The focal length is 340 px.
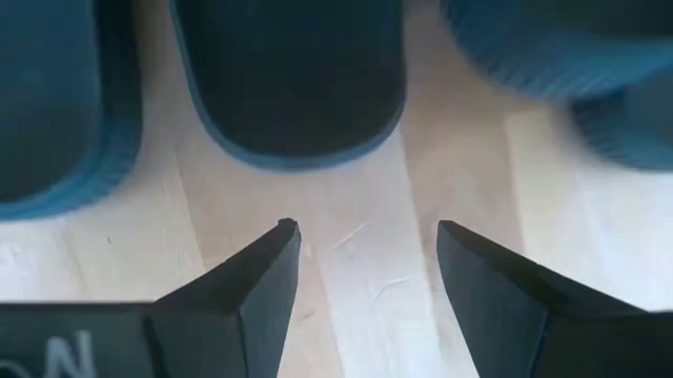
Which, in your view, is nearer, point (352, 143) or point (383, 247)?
point (352, 143)

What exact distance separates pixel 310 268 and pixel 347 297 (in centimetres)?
2.1

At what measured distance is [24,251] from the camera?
0.432ft

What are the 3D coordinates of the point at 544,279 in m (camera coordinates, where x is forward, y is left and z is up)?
(0.068, -0.041, -0.018)

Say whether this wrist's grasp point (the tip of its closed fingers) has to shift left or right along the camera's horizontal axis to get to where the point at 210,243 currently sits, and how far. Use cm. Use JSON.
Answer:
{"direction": "left", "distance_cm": 6.3}

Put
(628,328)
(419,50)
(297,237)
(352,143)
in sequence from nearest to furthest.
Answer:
1. (628,328)
2. (297,237)
3. (352,143)
4. (419,50)

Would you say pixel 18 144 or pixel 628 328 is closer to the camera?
pixel 628 328

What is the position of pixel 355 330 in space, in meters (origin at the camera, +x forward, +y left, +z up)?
(0.150, -0.008, -0.062)

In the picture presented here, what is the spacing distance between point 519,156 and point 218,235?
0.136 meters

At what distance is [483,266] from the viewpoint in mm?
78

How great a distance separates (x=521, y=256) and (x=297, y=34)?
0.348 ft

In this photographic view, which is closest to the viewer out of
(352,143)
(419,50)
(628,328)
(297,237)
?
(628,328)

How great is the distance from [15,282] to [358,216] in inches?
5.42

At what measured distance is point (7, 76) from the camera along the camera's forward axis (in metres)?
0.124

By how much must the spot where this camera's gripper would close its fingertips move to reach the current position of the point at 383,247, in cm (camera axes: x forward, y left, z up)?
(4.0, -0.9, -0.6)

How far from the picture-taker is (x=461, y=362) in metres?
0.157

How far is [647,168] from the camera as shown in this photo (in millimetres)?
137

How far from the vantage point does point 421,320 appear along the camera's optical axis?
0.153m

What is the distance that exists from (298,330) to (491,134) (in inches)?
4.74

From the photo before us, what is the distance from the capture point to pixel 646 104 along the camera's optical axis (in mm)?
125

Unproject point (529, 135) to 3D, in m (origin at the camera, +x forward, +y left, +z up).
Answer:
(0.153, -0.086, 0.024)

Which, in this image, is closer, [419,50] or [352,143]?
[352,143]

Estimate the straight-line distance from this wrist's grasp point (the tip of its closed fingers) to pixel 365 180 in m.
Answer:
0.043

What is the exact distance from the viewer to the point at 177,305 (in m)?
0.055

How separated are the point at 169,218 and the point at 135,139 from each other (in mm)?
33

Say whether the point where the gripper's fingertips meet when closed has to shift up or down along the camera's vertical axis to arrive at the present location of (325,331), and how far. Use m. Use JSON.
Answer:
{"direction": "down", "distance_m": 0.043}

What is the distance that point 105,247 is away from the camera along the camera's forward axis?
0.135 metres
